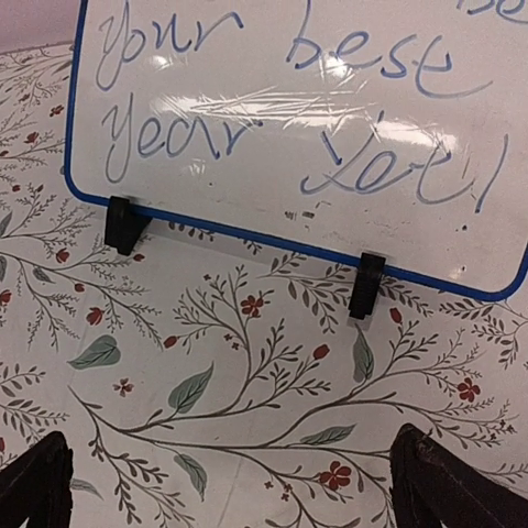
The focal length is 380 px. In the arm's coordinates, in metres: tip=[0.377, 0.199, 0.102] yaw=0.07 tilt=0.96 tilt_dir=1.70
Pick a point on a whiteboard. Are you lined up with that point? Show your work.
Whiteboard: pixel (328, 129)
Spot straight below the gripper: (248, 454)
Offset right in the picture ≈ 0.051 m
Offset up in the picture ≈ 0.145 m
Picture right, in the arm's axes = (cos(yaw), sin(yaw)) = (cos(0.07), sin(0.07)) = (0.998, 0.070)
Picture up, in the arm's axes = (-sin(yaw), cos(yaw)) = (-0.070, 0.998)
Move = offset right × picture right + offset up × picture up = 0.051 × (0.998, 0.070) + 0.145 × (-0.070, 0.998) = (0.041, 0.148) m
Goal = tip + move = (0.377, 0.199) + (0.041, 0.148) = (0.418, 0.347) m
Distance to move = √(0.041² + 0.148²) = 0.154 m
Lined up (within 0.02 m)? 0.154 ≥ 0.02, so no
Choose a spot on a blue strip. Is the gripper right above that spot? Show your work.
Blue strip: pixel (235, 231)
Spot straight below the gripper: (248, 454)
Offset right in the picture ≈ -0.001 m
Offset up in the picture ≈ 0.118 m
Picture right, in the arm's axes = (cos(yaw), sin(yaw)) = (cos(0.07), sin(0.07)) = (0.998, 0.070)
Picture up, in the arm's axes = (-sin(yaw), cos(yaw)) = (-0.070, 0.998)
Move = offset right × picture right + offset up × picture up = -0.001 × (0.998, 0.070) + 0.118 × (-0.070, 0.998) = (-0.009, 0.118) m
Goal = tip + move = (0.377, 0.199) + (-0.009, 0.118) = (0.368, 0.317) m
Distance to move = √((-0.009)² + 0.118²) = 0.118 m
Lined up (within 0.02 m)? 0.118 ≥ 0.02, so no
